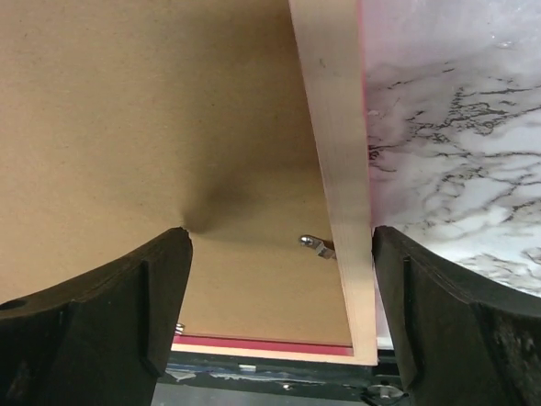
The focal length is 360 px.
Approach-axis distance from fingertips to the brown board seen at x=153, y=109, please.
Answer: 0.019 m
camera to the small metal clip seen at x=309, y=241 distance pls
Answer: 0.161 m
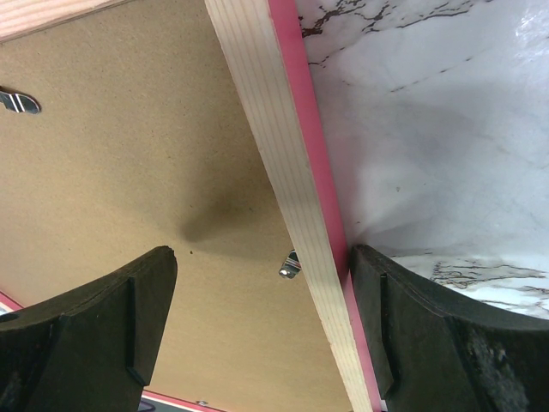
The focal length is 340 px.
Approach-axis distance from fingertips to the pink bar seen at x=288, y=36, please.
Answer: 0.007 m
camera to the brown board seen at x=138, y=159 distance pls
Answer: 0.135 m
